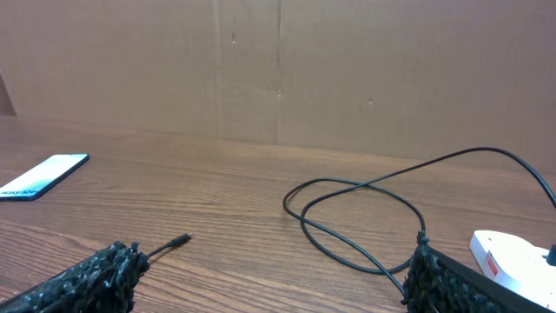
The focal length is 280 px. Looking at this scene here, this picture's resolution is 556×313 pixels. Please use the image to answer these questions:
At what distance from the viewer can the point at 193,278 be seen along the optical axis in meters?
0.313

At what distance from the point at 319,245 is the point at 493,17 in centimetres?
48.0

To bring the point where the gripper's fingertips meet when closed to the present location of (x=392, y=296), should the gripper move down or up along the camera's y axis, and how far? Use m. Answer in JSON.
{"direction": "down", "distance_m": 0.113}

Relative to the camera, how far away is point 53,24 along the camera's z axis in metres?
0.694

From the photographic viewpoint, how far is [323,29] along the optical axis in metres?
0.546

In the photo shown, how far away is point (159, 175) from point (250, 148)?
0.202 m

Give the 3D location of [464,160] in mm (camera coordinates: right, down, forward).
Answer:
(385, 11, 570)

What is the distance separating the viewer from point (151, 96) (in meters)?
0.703

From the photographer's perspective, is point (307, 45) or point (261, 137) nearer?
point (307, 45)

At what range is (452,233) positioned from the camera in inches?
15.00

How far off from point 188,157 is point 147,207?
0.176 m

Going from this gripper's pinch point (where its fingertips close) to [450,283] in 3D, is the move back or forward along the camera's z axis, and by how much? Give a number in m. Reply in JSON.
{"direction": "back", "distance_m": 0.020}

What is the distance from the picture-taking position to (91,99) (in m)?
0.752

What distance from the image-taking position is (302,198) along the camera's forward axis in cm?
45.8

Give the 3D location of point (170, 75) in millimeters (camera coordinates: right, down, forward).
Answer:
(-249, -189, 666)

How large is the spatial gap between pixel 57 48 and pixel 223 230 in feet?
2.298

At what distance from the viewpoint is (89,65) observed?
0.713 metres

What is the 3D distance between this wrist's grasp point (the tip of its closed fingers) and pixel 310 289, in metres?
0.236

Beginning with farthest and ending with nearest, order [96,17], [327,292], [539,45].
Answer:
1. [96,17]
2. [539,45]
3. [327,292]

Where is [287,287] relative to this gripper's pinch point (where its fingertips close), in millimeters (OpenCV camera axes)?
(13, 107, 208)

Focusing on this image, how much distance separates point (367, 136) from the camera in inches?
23.79

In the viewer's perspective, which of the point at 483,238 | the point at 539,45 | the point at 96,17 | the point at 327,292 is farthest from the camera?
the point at 96,17

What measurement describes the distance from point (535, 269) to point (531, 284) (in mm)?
18

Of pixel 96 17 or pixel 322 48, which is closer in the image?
pixel 322 48

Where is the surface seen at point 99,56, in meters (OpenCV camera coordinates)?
(-0.438, -0.244, 0.696)

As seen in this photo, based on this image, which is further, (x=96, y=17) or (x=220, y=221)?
(x=96, y=17)

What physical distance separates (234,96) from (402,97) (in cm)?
35.9
